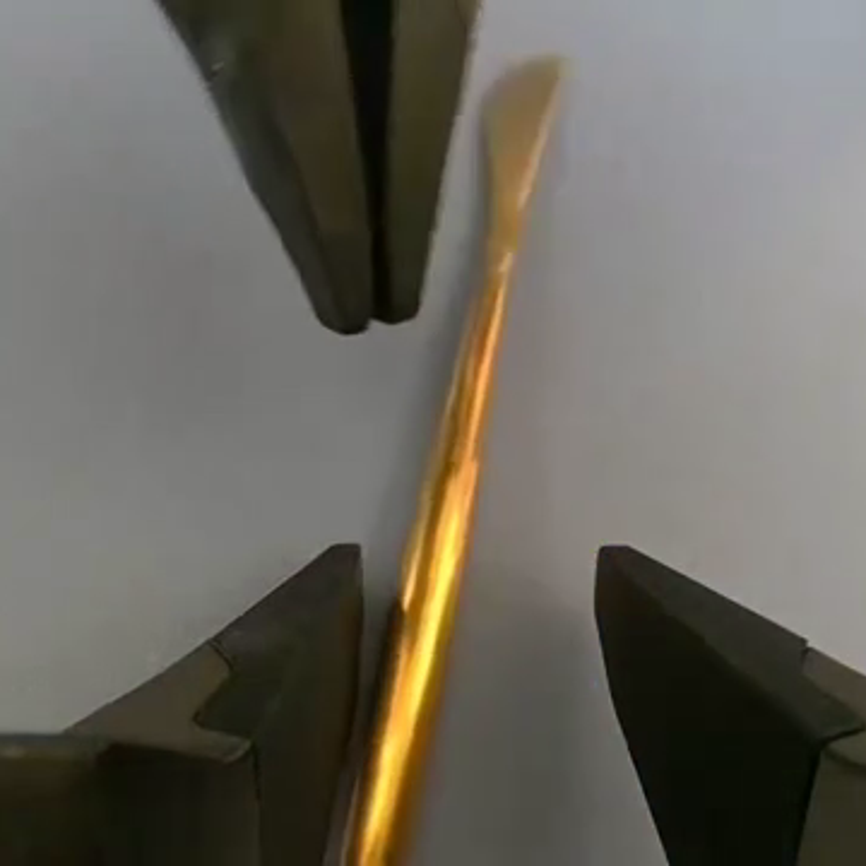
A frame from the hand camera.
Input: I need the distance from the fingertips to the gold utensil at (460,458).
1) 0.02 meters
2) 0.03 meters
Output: 1
